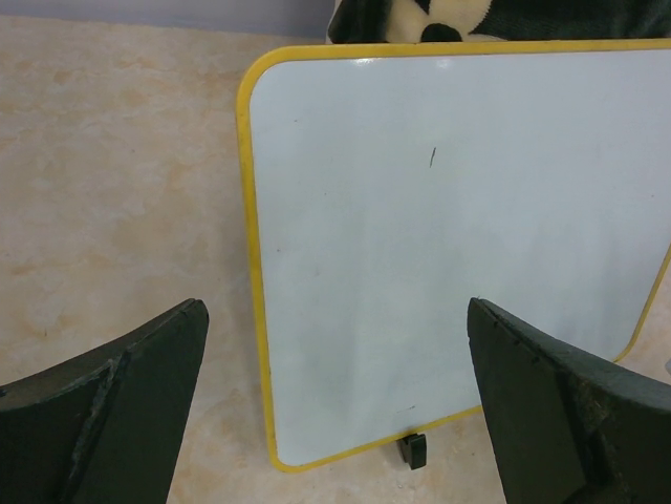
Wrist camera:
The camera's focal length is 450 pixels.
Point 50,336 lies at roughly 13.6 inches from the camera.
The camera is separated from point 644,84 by 10.9 inches.
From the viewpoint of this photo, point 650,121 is 11.5 inches away.
